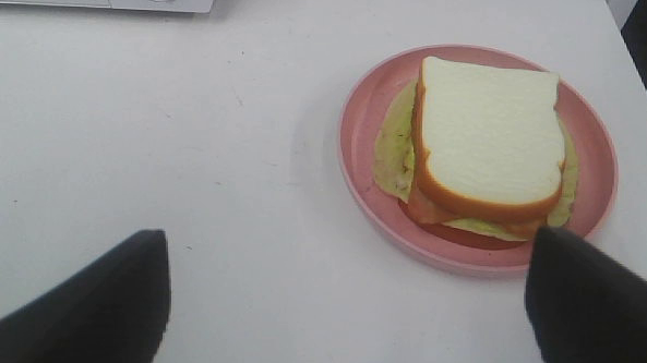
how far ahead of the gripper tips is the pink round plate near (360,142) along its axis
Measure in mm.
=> 299 millimeters from the fingertips.
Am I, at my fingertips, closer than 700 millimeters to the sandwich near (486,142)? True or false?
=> true
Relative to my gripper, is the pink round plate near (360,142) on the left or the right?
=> Right, that's it.
